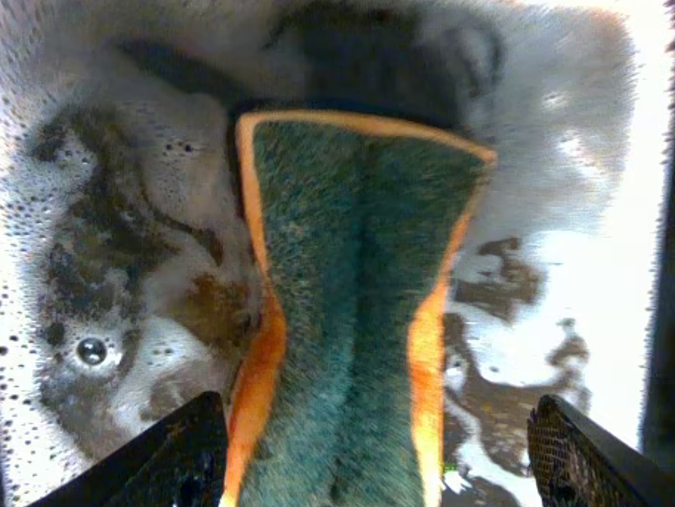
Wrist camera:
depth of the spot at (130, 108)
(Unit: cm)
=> roughly 11.2 cm
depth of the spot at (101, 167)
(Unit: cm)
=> roughly 11.4 cm
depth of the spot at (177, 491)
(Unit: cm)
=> roughly 8.0 cm
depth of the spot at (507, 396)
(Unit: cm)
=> roughly 13.3 cm
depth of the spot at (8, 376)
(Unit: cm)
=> roughly 11.9 cm
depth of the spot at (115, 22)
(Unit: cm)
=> roughly 10.8 cm
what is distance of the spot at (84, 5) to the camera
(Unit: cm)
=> roughly 10.7 cm
